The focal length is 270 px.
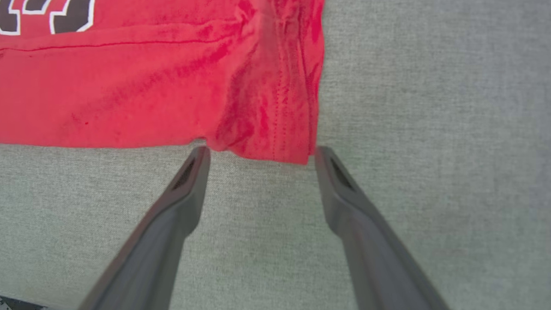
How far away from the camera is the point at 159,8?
0.493 feet

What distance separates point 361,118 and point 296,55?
5.1 cm

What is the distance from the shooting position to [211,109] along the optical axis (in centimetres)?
14.8

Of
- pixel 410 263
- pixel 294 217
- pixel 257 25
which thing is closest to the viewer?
pixel 410 263

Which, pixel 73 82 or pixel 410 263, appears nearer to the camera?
pixel 410 263

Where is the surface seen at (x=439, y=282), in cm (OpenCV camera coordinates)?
(9.4, 7.3, 16.1)

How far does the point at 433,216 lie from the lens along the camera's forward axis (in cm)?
15.6

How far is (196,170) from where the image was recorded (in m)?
0.093

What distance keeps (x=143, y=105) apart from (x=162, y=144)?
2.6cm

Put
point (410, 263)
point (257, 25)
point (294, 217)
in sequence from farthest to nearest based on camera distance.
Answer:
point (294, 217) > point (257, 25) > point (410, 263)

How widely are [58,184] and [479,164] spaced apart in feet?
0.845

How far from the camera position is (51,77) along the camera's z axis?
0.156 metres

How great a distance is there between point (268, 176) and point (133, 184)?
0.277 ft

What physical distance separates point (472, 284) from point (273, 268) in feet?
0.377

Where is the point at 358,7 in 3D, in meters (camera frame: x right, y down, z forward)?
(0.047, -0.084, 0.149)

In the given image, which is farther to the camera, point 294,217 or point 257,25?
point 294,217

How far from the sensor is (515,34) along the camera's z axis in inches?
5.79

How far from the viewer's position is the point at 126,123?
0.510 ft

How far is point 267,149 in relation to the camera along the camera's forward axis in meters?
0.149

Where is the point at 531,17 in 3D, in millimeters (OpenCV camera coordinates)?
(144, -77, 147)

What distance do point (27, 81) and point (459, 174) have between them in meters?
0.271

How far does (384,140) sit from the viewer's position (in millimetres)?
153
